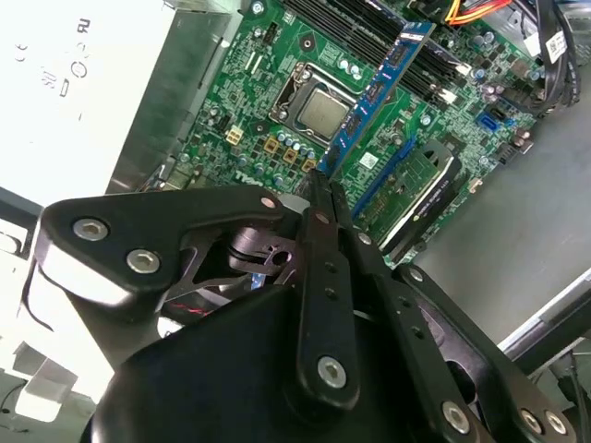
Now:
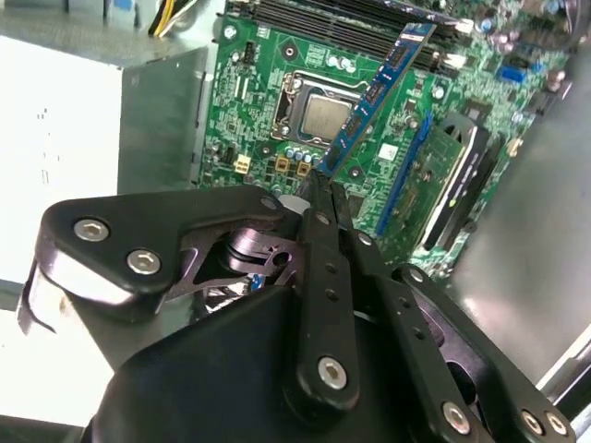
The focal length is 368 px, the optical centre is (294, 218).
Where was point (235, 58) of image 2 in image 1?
[257, 34]
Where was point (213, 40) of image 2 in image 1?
[239, 10]
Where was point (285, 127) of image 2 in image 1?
[284, 112]
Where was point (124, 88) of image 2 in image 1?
[171, 27]
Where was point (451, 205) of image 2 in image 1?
[414, 219]
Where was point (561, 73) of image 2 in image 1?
[527, 133]
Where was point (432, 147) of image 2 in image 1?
[410, 165]
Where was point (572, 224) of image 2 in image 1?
[506, 260]
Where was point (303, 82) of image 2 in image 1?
[312, 75]
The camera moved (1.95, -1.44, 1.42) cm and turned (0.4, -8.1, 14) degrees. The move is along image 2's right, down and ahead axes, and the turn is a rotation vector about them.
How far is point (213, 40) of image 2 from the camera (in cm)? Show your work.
In image 1: (239, 10)
Lens distortion: small
With the camera's turn undone = (239, 10) rotated by (-0.4, 8.1, -14) degrees = (244, 30)
Shift in x = 244 - 213 = 31 px
Pixels from centre = 244 - 294 = -50 px
Depth = (focal length * move right - pixels from centre * move ahead) / shift = (368 * 1.95 - (-50) * 1.42) / 31 = (717.6 - (-71)) / 31 = 788.6 / 31 = 25.4 cm
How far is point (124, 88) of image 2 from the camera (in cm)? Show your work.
In image 1: (171, 27)
Lens distortion: small
With the camera's turn undone = (171, 27) rotated by (-0.4, 8.1, -14) degrees = (187, 66)
Shift in x = 187 - 124 = 63 px
Pixels from centre = 187 - 294 = -107 px
Depth = (focal length * move right - pixels from centre * move ahead) / shift = (368 * 1.95 - (-107) * 1.42) / 63 = (717.6 - (-151.94)) / 63 = 869.54 / 63 = 13.8 cm
